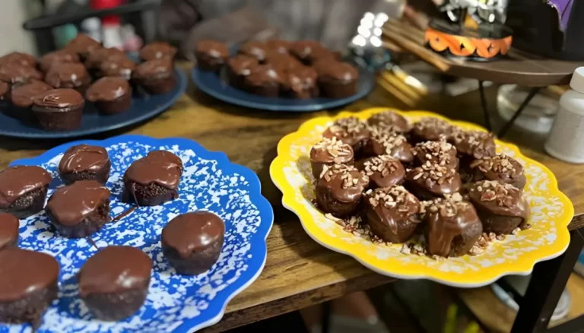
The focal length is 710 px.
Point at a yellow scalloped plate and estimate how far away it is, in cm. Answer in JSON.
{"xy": [414, 265], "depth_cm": 59.0}
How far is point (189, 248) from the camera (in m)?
0.566
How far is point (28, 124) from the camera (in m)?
0.754
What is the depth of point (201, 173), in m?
0.699
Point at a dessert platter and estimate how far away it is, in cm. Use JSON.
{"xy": [420, 197], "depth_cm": 67.0}
